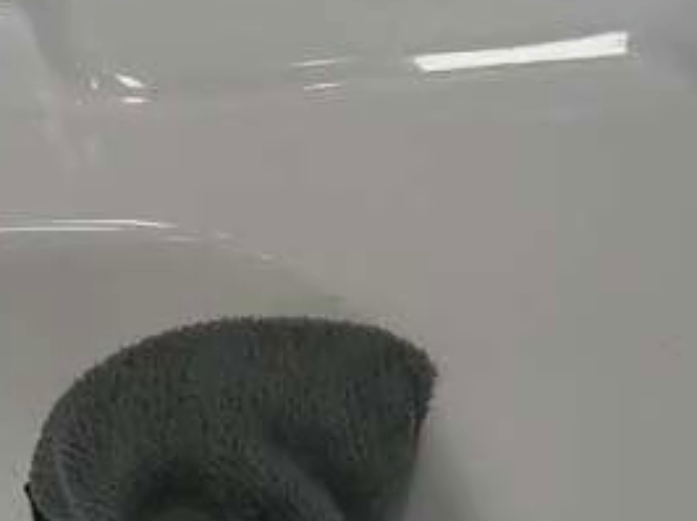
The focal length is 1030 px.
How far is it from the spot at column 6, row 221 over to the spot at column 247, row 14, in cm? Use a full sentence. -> The actual distance between the spot at column 6, row 221 and the spot at column 247, row 14 is close to 9.4 centimetres.
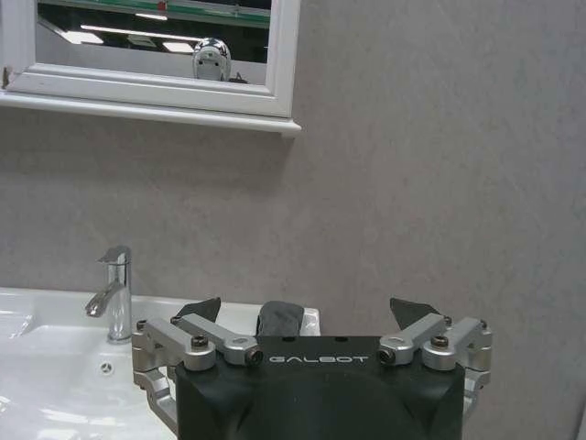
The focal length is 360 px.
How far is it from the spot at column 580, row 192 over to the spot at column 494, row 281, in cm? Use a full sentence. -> The actual distance between the spot at column 580, row 192 and the spot at column 494, row 281 is close to 26.4 centimetres.
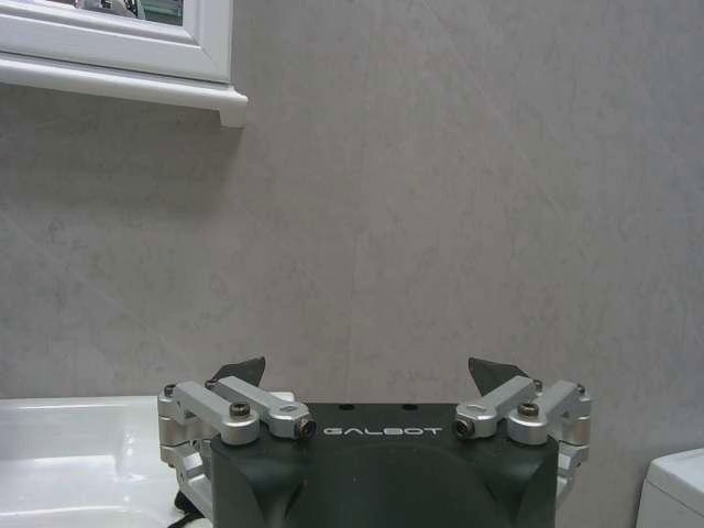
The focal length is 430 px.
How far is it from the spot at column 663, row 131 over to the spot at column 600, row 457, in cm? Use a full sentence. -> The actual distance between the spot at column 663, row 131 and the spot at column 600, row 457 is close to 58.2 centimetres.
